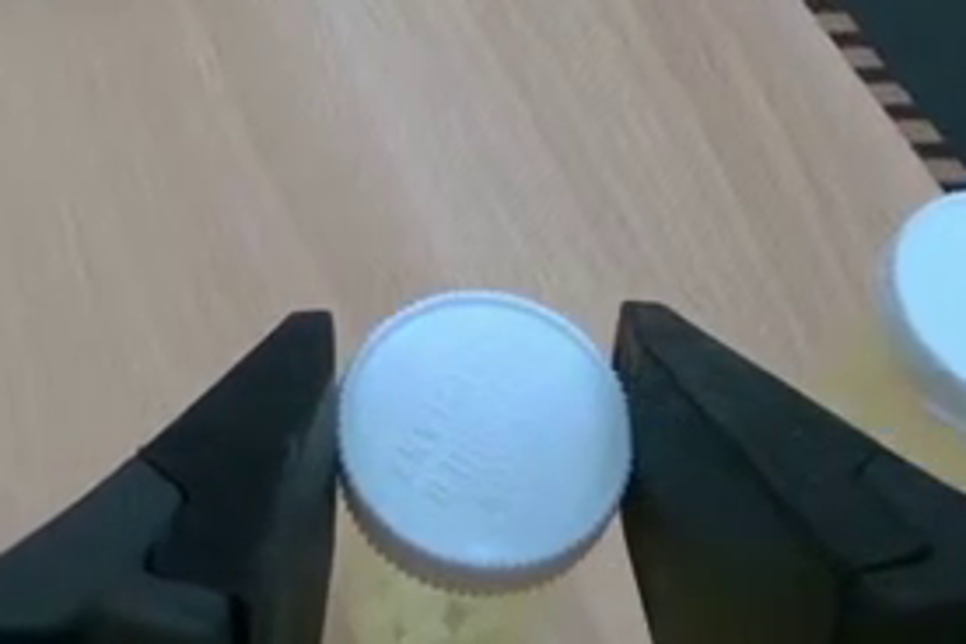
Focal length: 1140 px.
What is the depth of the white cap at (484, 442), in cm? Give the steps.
Actual size ≈ 2.7 cm
Edge pixels: (484, 292), (484, 589)
Size in the image = 589 − 292 = 297 px
Distance = focal length × actual size / size in the image = 1140 × 2.7 / 297 = 10.4 cm
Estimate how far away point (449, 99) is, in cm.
20.2
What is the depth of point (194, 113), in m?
0.198
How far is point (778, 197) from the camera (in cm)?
19.2
